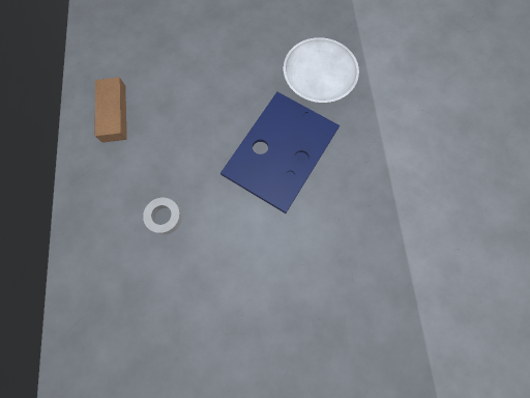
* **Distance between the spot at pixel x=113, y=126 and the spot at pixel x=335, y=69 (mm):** 415
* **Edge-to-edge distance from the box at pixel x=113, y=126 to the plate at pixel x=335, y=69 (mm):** 294
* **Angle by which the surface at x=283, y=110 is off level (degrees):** 0
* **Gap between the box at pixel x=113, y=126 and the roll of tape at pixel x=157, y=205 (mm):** 132
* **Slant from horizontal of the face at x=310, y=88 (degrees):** 1
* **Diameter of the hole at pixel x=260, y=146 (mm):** 28
